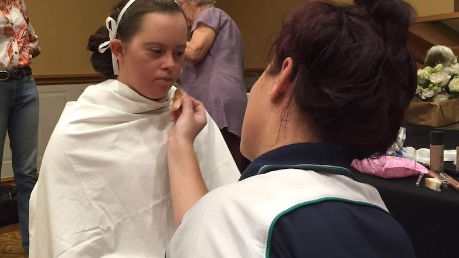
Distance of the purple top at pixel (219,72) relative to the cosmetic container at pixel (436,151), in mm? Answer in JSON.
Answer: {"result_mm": 1076}
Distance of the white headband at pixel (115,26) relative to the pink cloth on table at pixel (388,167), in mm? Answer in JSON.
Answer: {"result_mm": 789}
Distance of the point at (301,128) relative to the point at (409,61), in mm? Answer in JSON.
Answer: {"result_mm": 220}
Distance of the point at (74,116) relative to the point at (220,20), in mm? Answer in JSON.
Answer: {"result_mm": 1173}
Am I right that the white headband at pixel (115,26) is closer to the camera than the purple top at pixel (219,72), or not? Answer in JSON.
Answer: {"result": true}
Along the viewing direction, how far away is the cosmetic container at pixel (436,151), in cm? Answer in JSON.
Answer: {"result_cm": 192.5}
